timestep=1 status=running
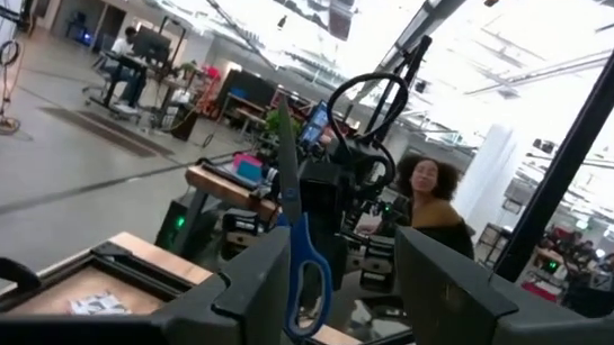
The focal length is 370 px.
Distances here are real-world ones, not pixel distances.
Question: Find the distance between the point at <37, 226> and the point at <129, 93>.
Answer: About 362 cm.

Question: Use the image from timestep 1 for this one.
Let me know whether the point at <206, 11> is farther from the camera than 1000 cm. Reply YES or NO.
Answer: NO.

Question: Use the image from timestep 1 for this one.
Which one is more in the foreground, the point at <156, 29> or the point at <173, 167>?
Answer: The point at <173, 167>.

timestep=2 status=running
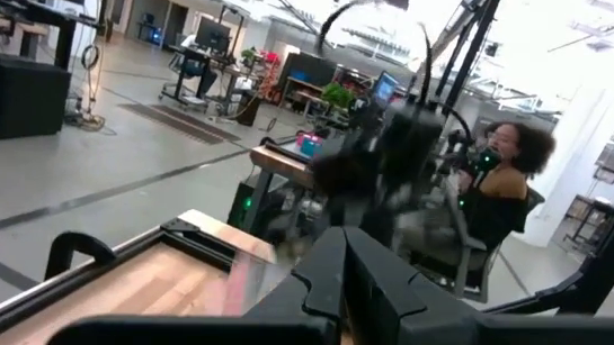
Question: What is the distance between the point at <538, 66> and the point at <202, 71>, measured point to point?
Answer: About 466 cm.

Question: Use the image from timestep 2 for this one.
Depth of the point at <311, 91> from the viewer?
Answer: About 531 cm.

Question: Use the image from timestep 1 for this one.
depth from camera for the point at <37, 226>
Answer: About 221 cm.

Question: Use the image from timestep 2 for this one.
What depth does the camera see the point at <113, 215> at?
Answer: About 233 cm.

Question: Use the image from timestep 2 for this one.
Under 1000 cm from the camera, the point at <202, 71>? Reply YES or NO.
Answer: YES.

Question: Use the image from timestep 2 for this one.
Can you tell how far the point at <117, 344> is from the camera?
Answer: About 3 cm.

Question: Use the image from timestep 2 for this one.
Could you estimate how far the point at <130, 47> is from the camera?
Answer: About 578 cm.

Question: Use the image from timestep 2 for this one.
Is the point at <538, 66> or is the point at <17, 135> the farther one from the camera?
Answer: The point at <538, 66>.

